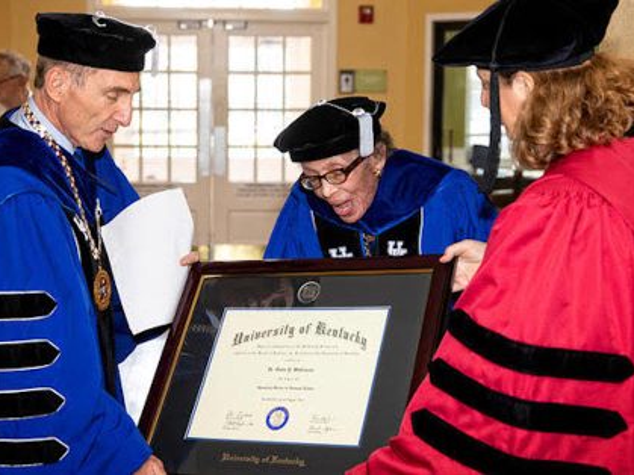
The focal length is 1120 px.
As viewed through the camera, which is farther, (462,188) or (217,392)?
(462,188)

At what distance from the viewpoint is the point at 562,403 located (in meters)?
1.66

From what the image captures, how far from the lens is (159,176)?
11.8 metres

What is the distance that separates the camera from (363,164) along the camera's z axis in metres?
2.96

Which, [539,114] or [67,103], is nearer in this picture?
[539,114]

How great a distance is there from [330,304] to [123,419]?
19.3 inches

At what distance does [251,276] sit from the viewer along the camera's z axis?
8.16ft

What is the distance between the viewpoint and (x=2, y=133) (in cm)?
241

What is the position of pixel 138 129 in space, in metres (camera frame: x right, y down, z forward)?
(-1.87, -1.14, 11.73)

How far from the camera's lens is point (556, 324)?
165 centimetres

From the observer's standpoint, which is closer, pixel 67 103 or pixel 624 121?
pixel 624 121

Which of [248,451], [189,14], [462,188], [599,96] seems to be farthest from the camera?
[189,14]

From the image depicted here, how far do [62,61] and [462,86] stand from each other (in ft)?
29.4

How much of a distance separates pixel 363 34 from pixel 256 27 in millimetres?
1103

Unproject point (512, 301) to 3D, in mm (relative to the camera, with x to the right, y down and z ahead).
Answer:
(292, 96, 1677)

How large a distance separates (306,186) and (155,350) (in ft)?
2.06

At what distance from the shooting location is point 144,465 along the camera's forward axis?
7.30ft

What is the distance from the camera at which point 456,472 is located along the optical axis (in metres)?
1.72

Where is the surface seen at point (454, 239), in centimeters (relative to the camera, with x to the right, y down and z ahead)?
(36, 1, 293)

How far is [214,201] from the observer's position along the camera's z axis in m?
11.7

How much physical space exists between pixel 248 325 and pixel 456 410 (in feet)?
2.57

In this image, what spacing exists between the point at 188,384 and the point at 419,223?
0.85 metres

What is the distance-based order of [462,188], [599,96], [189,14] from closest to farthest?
[599,96] → [462,188] → [189,14]
